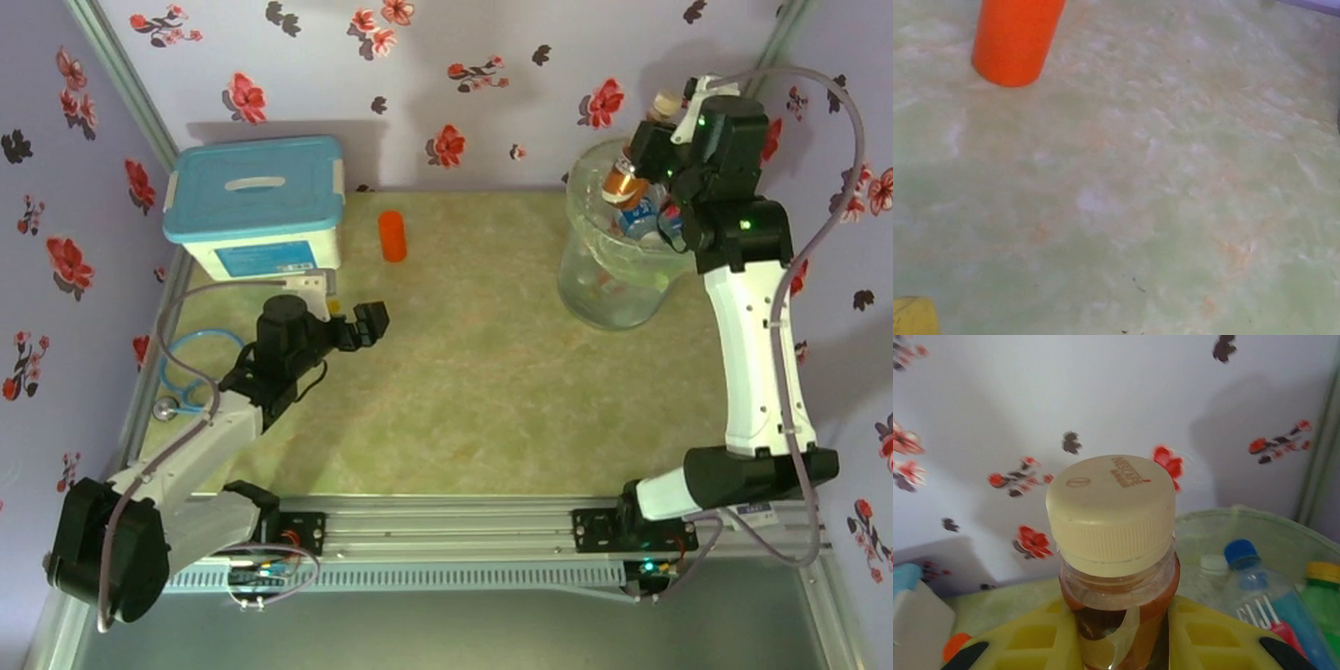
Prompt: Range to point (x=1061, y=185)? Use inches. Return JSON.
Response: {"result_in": 12.7}

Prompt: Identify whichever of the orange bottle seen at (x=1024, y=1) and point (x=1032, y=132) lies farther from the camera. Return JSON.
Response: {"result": "point (x=1032, y=132)"}

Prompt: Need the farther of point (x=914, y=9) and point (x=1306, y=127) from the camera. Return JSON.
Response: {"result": "point (x=1306, y=127)"}

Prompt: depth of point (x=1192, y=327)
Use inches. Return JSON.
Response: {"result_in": 11.8}

